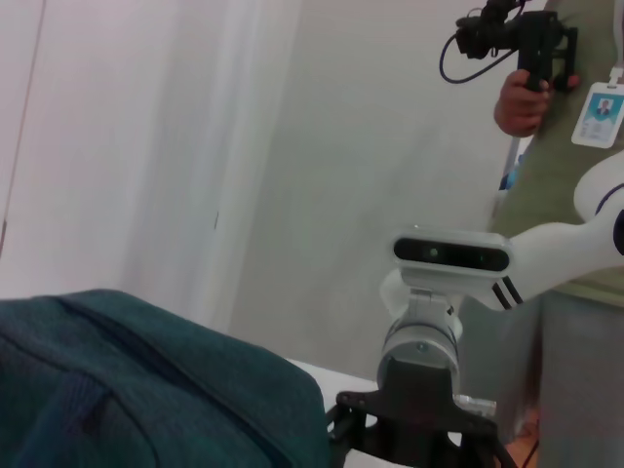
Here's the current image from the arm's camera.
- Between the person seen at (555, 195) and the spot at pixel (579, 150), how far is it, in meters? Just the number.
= 0.08
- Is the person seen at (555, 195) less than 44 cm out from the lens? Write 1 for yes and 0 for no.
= 0
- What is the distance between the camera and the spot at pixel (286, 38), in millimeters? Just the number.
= 1498
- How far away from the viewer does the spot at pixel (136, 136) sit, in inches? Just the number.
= 35
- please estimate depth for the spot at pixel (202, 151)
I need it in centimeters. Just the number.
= 114
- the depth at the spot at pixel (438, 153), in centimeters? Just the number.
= 167
